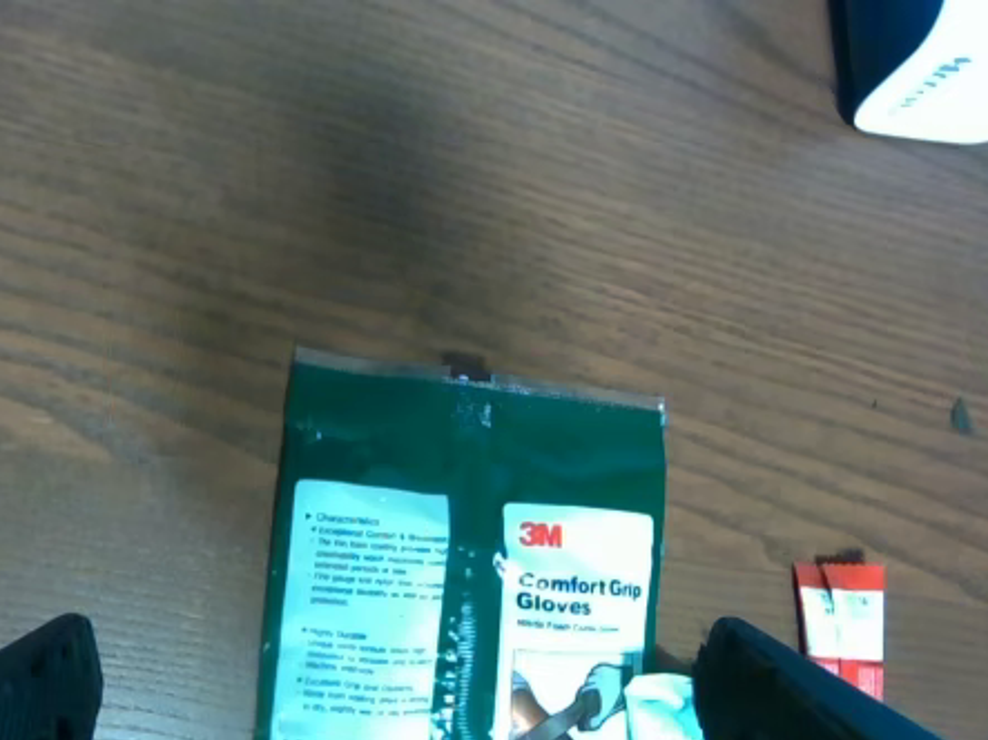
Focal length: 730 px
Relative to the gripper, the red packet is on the right.
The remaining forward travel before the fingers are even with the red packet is 14.3 centimetres.
